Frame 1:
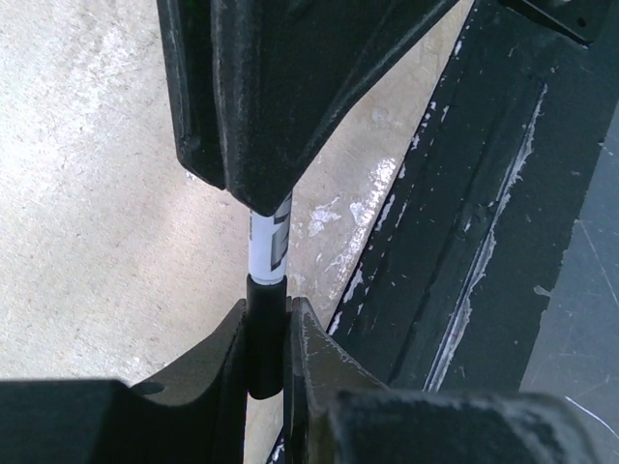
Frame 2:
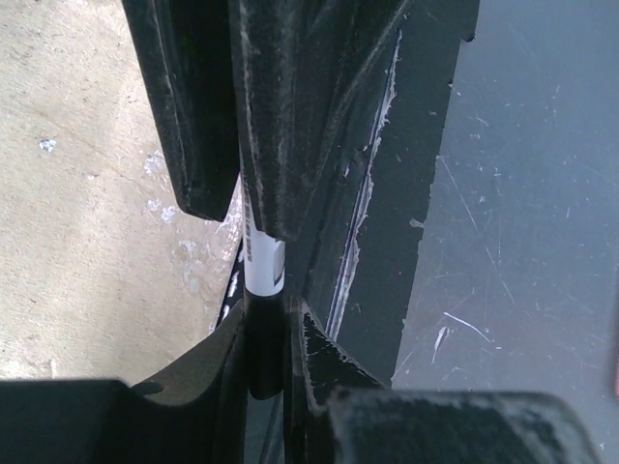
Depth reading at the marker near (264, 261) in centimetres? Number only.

10.1

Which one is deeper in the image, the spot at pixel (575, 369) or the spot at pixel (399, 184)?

spot at pixel (575, 369)

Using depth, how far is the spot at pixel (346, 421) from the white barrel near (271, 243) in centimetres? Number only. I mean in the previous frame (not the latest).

6.3

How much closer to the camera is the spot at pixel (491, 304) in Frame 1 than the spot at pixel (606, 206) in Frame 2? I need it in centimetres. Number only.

13.9

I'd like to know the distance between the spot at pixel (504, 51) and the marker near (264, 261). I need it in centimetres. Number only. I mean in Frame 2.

31.1

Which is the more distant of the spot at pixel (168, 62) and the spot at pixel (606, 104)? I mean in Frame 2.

spot at pixel (606, 104)

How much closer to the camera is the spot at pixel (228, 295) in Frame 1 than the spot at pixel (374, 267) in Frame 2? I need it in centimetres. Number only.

4.3

